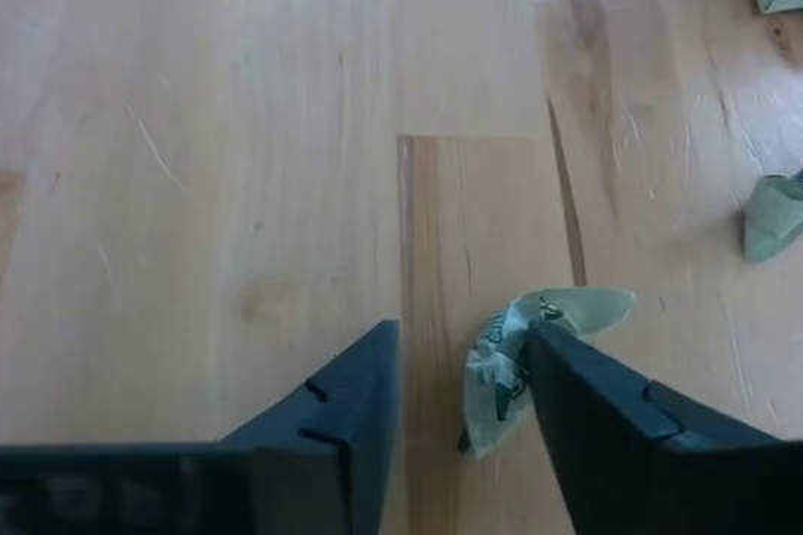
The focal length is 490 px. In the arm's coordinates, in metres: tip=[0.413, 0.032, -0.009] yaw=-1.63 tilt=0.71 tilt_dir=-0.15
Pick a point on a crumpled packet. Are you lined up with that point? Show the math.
Crumpled packet: at (495, 364)
Going straight down, the gripper lands at: (475, 347)
Gap right in the image ≈ 0.003 m
Gap up in the image ≈ -0.005 m
Image right, in the arm's axes = (cos(yaw), sin(yaw)) = (cos(-1.63), sin(-1.63)) = (-0.059, -0.998)
Image up, in the arm's axes = (-sin(yaw), cos(yaw)) = (0.998, -0.059)
Move = gap right * image right + gap up * image up = 0.003 * (-0.059, -0.998) + (-0.005) * (0.998, -0.059) = (-0.005, -0.003) m
Goal = tip + move = (0.413, 0.032) + (-0.005, -0.003) = (0.408, 0.029) m
Length of the move = sqrt((-0.005)^2 + (-0.003)^2) = 0.006 m
Lined up (within 0.02 m)? 0.006 < 0.02, so yes
